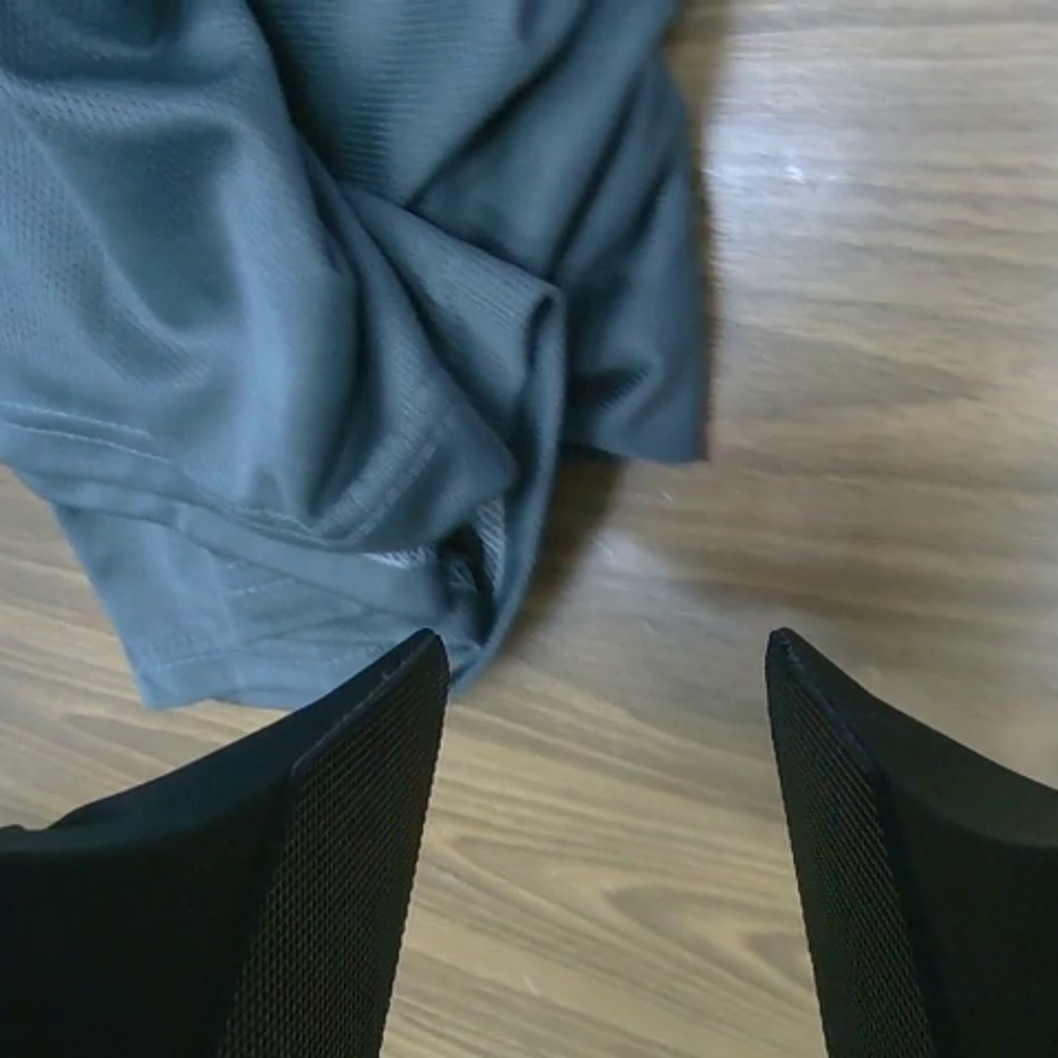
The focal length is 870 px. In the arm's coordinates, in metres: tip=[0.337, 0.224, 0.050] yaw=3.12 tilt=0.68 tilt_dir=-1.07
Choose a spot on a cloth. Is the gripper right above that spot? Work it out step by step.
Cloth: pixel (294, 274)
Going straight down, the gripper lands at: (670, 582)
Error right in the image ~ -0.038 m
Error up in the image ~ 0.062 m
Image right, in the arm's axes = (cos(yaw), sin(yaw)) = (cos(3.12), sin(3.12)) = (-1.000, 0.022)
Image up, in the arm's axes = (-sin(yaw), cos(yaw)) = (-0.022, -1.000)
Move = error right * image right + error up * image up = -0.038 * (-1.000, 0.022) + 0.062 * (-0.022, -1.000) = (0.037, -0.063) m
New position = tip + move = (0.337, 0.224) + (0.037, -0.063) = (0.374, 0.161) m
Length of the move = sqrt(0.037**2 + (-0.063)**2) = 0.073 m
Lined up (within 0.02 m)? 0.073 >= 0.02, so no
